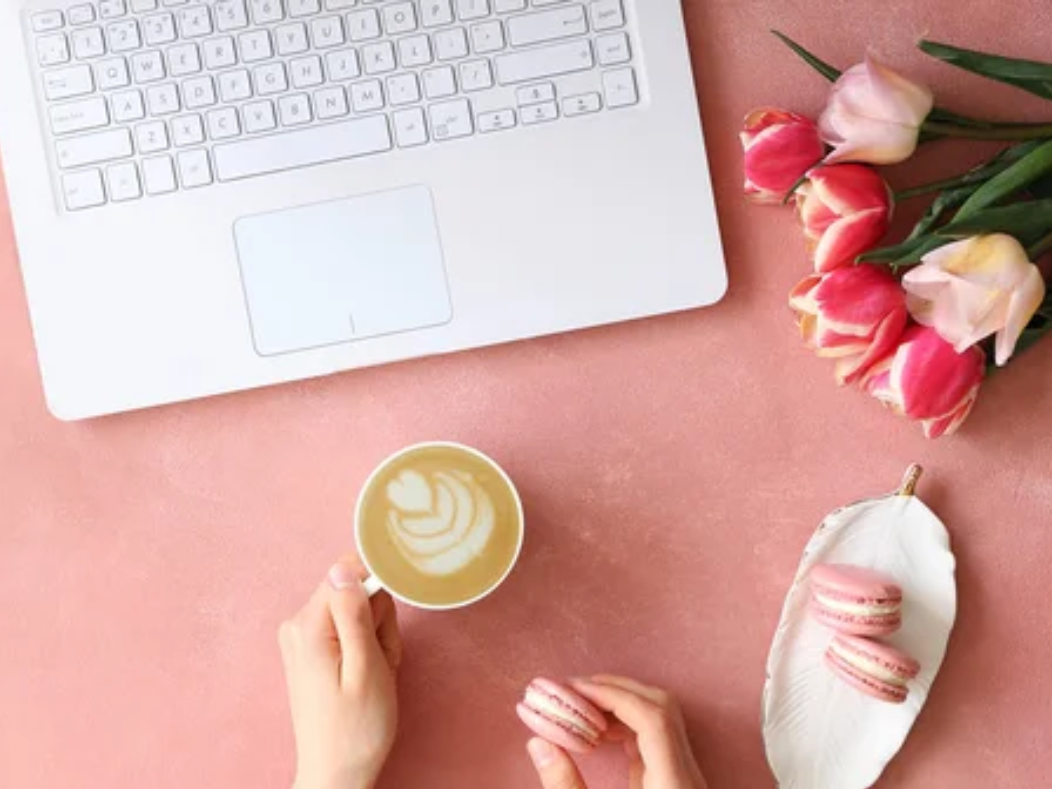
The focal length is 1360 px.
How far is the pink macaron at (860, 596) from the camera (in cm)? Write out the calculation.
Edges: (810, 600), (902, 600)
Actual size ~ 6.0 cm
Size in the image = 902 - 810 = 92 px
Distance = focal length * actual size / size in the image = 1360 * 6.0 / 92 = 88.7 cm
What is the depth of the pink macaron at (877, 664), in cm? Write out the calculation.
Edges: (824, 651), (909, 688)
Actual size ~ 6.1 cm
Size in the image = sqrt((909 - 824)**2 + (688 - 651)**2) = 93 px
Distance = focal length * actual size / size in the image = 1360 * 6.1 / 93 = 89.2 cm
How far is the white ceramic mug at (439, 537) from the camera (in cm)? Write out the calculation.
Edges: (353, 526), (525, 526)
Actual size ~ 11.1 cm
Size in the image = 525 - 353 = 172 px
Distance = focal length * actual size / size in the image = 1360 * 11.1 / 172 = 87.8 cm
